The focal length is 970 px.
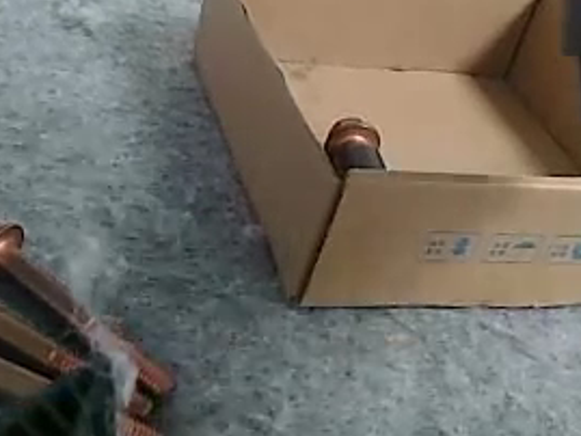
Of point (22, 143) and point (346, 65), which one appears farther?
point (346, 65)

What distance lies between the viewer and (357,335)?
0.31 meters

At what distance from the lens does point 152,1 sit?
450 mm

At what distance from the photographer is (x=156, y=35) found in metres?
0.42

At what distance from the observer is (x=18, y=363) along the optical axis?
0.26m

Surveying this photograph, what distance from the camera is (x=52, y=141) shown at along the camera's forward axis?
1.130 ft

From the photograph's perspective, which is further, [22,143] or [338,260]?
[22,143]

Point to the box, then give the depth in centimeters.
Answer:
(348,251), 29.5 centimeters

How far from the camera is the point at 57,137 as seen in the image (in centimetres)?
34.8

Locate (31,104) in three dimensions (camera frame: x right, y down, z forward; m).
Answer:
(-0.098, -0.043, 0.360)

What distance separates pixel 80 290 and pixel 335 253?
7.7 cm

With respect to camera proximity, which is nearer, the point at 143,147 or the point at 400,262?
the point at 400,262

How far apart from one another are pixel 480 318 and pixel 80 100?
6.62 inches

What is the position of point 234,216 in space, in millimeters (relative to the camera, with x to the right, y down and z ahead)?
(-19, 0, 337)

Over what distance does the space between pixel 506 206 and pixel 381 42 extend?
0.16 metres

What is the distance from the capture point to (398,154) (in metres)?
0.39

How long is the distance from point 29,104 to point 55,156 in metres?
0.03

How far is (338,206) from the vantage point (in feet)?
0.93
